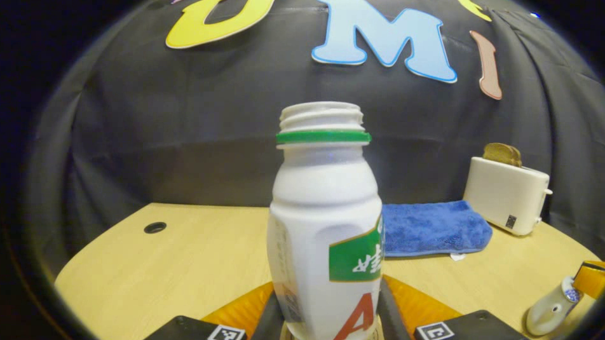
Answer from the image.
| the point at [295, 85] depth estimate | 400 millimetres |
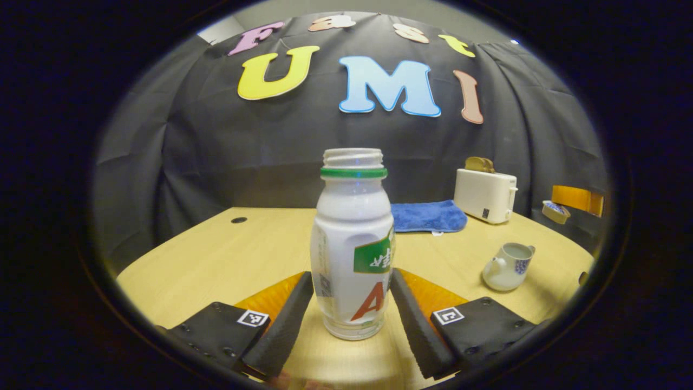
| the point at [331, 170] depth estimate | 94 millimetres |
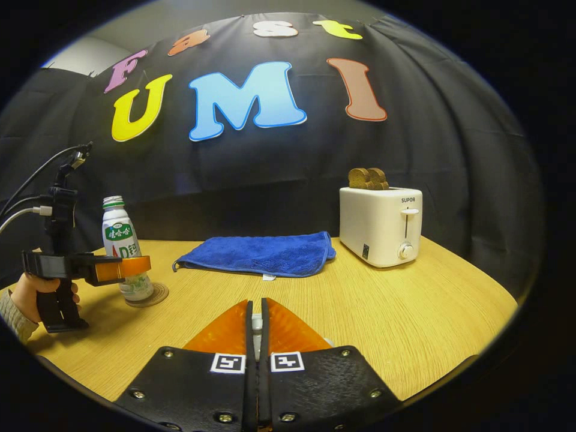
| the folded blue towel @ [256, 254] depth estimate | 389 millimetres |
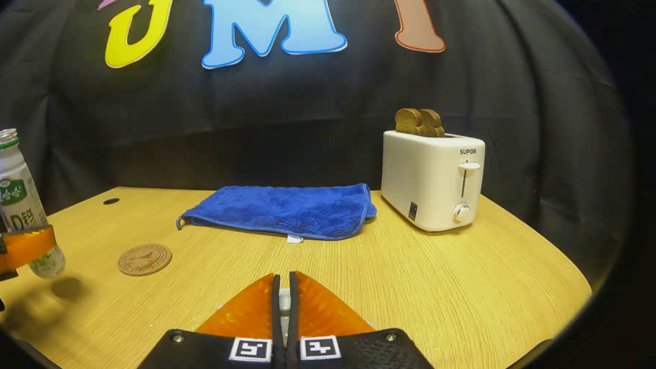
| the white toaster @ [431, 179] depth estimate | 328 millimetres |
